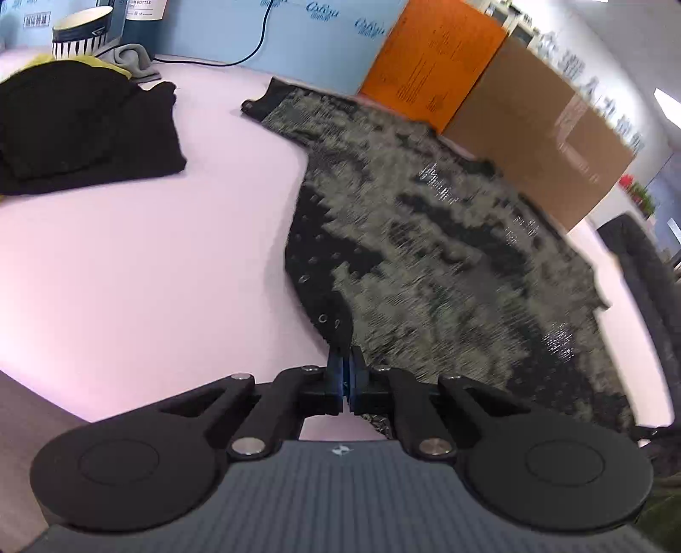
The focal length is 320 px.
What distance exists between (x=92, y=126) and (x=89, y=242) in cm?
13.4

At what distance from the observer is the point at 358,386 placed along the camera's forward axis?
102mm

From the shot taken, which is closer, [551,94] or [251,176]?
[251,176]

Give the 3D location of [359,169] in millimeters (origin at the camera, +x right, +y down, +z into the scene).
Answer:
(20, -129, 343)

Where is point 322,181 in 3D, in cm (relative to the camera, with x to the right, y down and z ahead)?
(-1.8, -9.8, 29.5)

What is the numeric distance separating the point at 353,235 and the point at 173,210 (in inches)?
5.72

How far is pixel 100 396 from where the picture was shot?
4.76 inches

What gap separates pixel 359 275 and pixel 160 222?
0.15 metres

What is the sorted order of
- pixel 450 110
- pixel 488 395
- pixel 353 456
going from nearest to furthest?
1. pixel 353 456
2. pixel 488 395
3. pixel 450 110

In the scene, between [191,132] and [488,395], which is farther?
[191,132]

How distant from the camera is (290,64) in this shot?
428mm

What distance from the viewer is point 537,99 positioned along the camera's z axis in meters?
0.46

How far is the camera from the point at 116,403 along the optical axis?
4.90 inches

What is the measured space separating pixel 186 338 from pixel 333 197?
0.602 feet

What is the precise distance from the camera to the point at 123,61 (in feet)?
0.89

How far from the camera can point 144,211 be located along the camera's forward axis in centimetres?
19.8

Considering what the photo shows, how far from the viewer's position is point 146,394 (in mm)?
135

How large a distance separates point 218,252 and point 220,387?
0.456 feet

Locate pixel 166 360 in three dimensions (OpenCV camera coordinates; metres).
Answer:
(-0.094, 0.041, 0.150)

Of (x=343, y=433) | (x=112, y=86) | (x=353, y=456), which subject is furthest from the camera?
(x=112, y=86)

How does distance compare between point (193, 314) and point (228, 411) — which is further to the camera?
point (193, 314)

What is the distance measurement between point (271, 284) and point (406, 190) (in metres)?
0.22

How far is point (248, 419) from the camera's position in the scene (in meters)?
0.07
